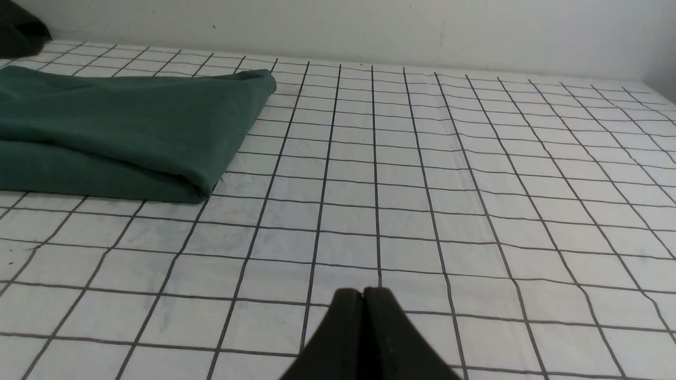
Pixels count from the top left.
**The point at (185, 321): less than 60 centimeters from camera?**
Yes

**How far does the camera sit from the point at (167, 214) (centimeters)? Number only.**
37.5

**Quick one: depth of the point at (198, 284) (centimeters)? Number only.**
31.6

**Give the depth of the point at (168, 26) relative to the camera. Measure in centimeters. Number only.**
72.5

